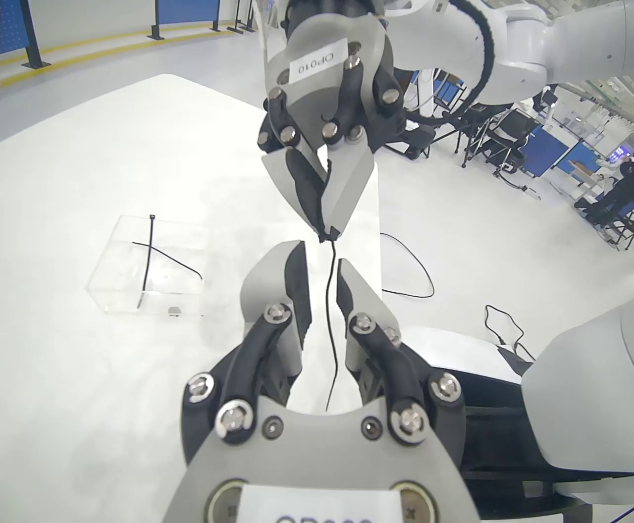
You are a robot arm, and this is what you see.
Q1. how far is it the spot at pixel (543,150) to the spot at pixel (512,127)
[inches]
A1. Approx. 33.8in.

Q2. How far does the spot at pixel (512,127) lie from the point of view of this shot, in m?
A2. Approx. 2.746m.

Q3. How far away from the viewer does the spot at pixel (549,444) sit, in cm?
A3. Approx. 29.2cm.

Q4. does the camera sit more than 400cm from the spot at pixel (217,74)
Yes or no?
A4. No.

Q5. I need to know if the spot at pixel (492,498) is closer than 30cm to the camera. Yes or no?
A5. No.

